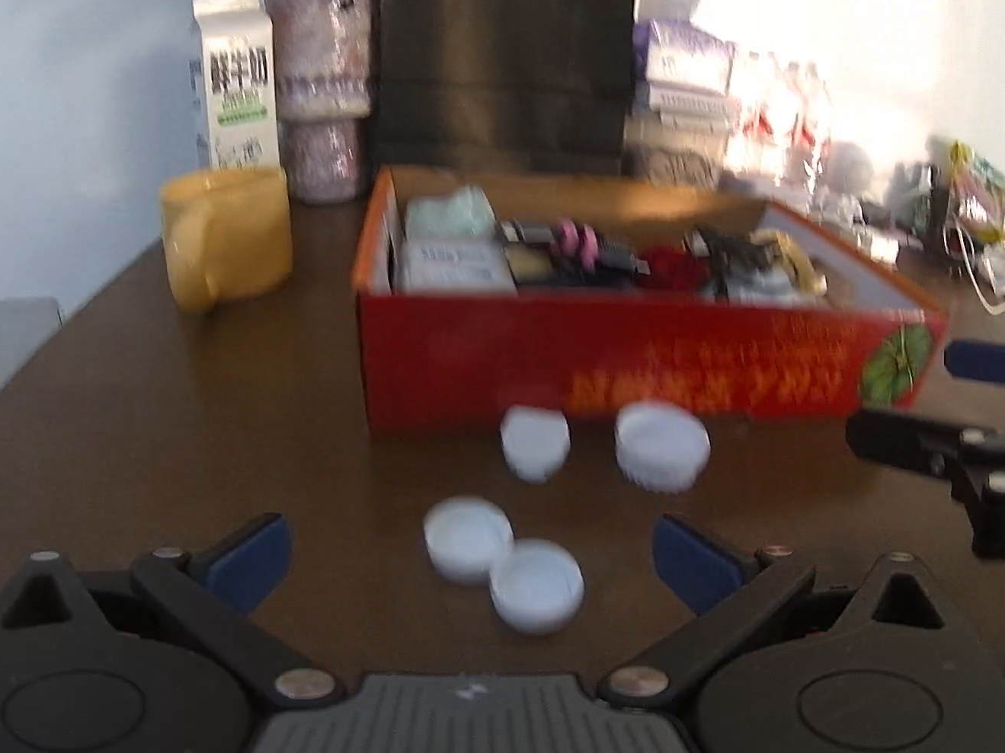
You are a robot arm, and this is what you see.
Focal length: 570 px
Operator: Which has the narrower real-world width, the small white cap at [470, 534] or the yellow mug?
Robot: the small white cap
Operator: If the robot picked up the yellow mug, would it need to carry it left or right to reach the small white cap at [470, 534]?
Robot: right
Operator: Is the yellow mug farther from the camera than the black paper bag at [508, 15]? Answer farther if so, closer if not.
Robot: closer
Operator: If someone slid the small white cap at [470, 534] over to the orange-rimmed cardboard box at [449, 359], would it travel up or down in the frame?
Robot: up
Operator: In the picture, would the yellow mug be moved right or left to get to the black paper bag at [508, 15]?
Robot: right
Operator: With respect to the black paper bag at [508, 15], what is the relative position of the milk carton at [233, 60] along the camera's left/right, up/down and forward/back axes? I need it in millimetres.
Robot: left by 257 millimeters, down by 65 millimeters and back by 48 millimeters
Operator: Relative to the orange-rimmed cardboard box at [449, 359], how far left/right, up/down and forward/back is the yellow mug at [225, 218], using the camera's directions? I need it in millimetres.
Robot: left by 149 millimeters, up by 94 millimeters and forward by 103 millimeters
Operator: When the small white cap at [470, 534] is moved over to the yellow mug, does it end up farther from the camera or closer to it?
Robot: farther
